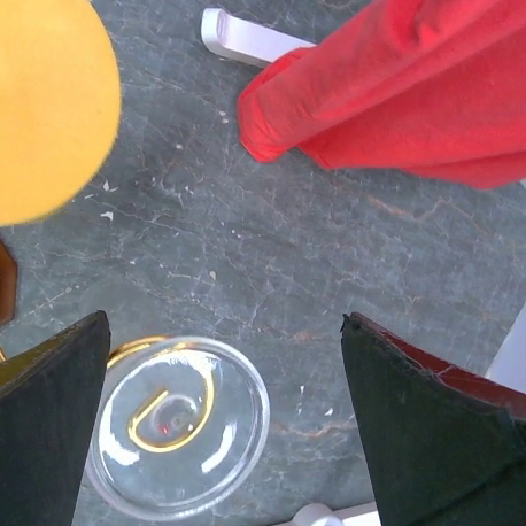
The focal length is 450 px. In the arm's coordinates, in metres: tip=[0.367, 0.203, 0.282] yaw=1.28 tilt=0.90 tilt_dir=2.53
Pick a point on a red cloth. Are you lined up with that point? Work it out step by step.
Red cloth: pixel (473, 92)
Going straight down, the gripper lands at: (114, 283)
Error right in the picture ≈ 0.202 m
Error up in the picture ≈ 0.129 m
Picture right, in the arm's axes = (cos(yaw), sin(yaw)) = (cos(1.28), sin(1.28)) = (0.287, 0.958)
Picture up, in the arm's axes = (-sin(yaw), cos(yaw)) = (-0.958, 0.287)
Move = error right * picture right + error up * picture up = 0.202 * (0.287, 0.958) + 0.129 * (-0.958, 0.287) = (-0.066, 0.231) m
Goal = tip + move = (0.367, 0.203) + (-0.066, 0.231) = (0.301, 0.434) m
Distance to move = sqrt((-0.066)^2 + 0.231^2) = 0.240 m
Lined up (within 0.02 m)? 0.240 >= 0.02, so no
